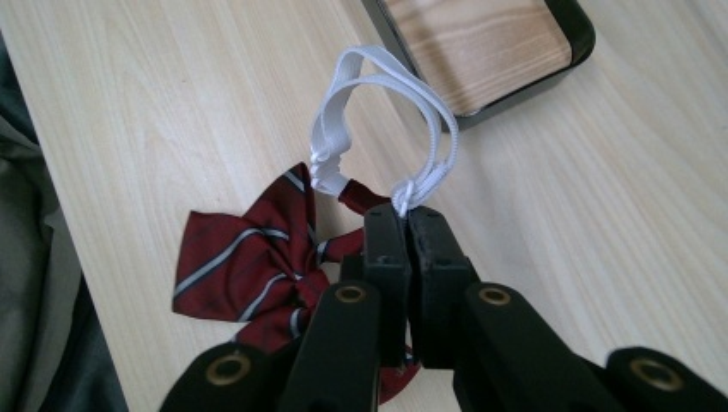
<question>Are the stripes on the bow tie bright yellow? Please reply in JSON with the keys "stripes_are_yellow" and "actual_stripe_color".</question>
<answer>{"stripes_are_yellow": false, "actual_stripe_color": "light grey-blue"}</answer>
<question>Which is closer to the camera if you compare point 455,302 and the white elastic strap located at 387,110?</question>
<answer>point 455,302</answer>
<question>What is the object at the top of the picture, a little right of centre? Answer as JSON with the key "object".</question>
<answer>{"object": "a dark-edged, round-cornered item with a wood-grain panel, possibly a box or tray"}</answer>
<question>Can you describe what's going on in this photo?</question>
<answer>A black two-fingered gripper reaches over a pale wood-grain surface, with its tips at a looped white elastic strap. The strap belongs to a dark red striped bow tie lying beside and partly behind the gripper. A dark-edged object with a wood-patterned top sits near the upper edge, and some dark and greyish fabric shows at the left.</answer>
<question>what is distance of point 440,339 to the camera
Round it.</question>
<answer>0.08 m</answer>
